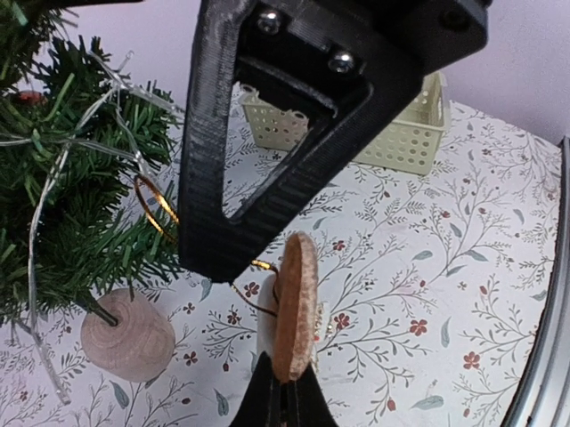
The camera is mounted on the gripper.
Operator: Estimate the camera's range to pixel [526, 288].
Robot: 251 millimetres
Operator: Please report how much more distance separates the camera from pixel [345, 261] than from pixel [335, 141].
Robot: 237 millimetres
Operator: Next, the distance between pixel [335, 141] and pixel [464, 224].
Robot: 324 millimetres
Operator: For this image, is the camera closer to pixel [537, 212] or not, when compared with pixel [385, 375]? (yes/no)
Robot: no
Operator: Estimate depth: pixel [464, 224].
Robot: 322 millimetres
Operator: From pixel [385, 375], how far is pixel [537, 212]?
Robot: 312 millimetres
